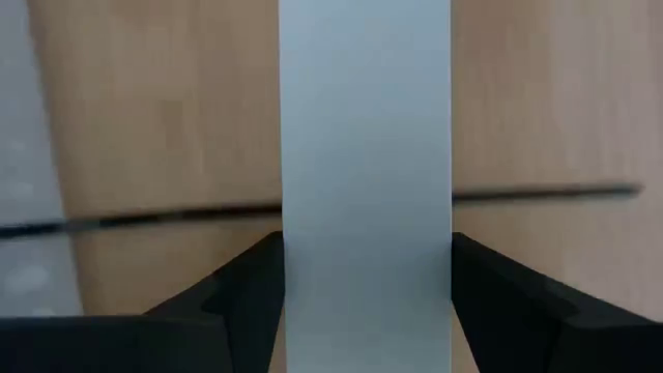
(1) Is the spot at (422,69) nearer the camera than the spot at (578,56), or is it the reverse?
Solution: the spot at (422,69)
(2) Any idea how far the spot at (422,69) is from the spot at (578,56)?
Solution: about 8.2cm
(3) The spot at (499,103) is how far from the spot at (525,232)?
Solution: about 5.2cm
